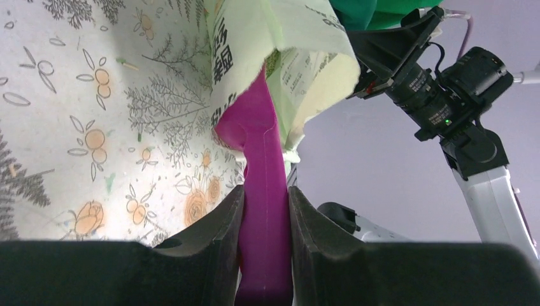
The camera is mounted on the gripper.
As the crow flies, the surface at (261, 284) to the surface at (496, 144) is 43.2 cm.
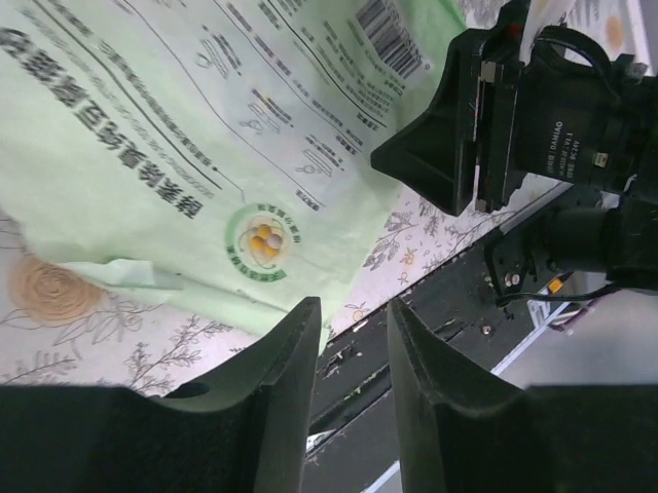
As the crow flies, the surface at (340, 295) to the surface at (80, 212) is 16.9 cm.
